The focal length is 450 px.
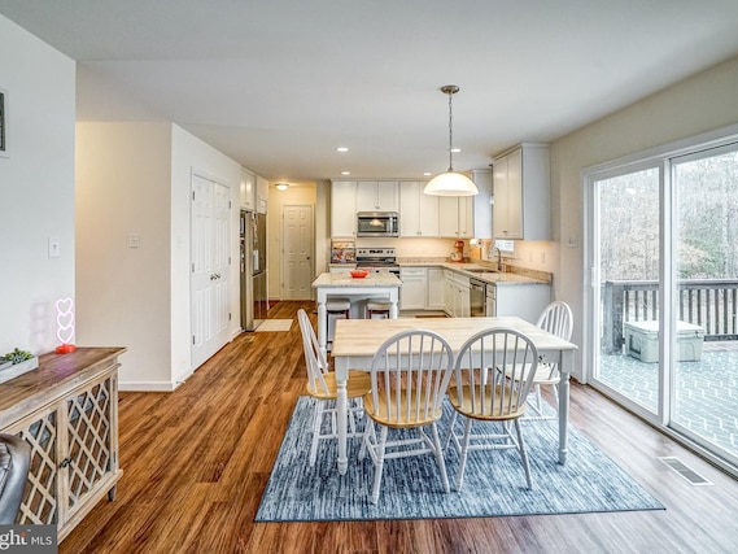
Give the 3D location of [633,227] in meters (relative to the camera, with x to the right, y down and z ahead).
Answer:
(2.09, -0.39, 3.48)

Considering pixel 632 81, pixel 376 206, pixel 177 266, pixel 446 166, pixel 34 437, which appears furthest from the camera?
pixel 376 206

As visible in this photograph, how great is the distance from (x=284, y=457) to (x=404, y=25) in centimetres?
248

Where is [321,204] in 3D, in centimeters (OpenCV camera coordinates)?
(-83, -127, 786)

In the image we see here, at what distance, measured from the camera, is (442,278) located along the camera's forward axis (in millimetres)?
7504

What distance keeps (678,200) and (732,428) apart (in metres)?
1.49

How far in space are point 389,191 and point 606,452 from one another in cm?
552

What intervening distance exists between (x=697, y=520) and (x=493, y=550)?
1.03 metres

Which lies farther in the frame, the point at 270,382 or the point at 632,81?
the point at 270,382

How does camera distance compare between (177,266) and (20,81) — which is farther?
(177,266)

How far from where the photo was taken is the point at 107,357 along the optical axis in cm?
222

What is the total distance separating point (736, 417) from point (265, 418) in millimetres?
3091

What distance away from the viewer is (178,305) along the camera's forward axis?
4.20 m

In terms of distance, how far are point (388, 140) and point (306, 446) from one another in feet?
10.3

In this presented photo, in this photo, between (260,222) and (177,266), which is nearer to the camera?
(177,266)

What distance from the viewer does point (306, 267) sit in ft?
31.4

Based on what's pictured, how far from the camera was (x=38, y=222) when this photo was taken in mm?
2330

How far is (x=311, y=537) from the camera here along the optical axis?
6.61 ft

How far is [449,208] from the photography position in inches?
298

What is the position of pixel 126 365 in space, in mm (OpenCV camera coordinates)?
(-2165, 788, 4092)

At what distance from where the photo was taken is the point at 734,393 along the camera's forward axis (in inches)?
104

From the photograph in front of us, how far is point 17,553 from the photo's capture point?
139cm

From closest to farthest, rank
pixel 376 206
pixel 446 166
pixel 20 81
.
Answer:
pixel 20 81 < pixel 446 166 < pixel 376 206
